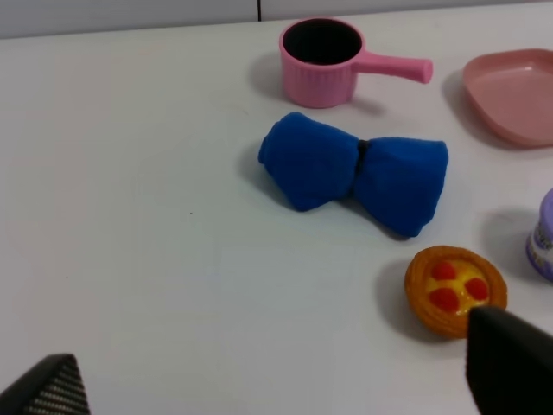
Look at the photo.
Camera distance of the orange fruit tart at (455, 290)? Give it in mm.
Around 387 mm.
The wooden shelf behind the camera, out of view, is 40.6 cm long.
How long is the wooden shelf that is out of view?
40.6 cm
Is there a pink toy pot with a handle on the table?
Yes, there is a pink toy pot with a handle on the table.
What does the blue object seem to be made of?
Soft fabric
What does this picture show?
A white table holds a pink toy pot, a blue tied cloth, a toy pizza or tart with red pieces on top, a pink dish and part of a purple and white object, with dark gripper fingers at the lower corners.
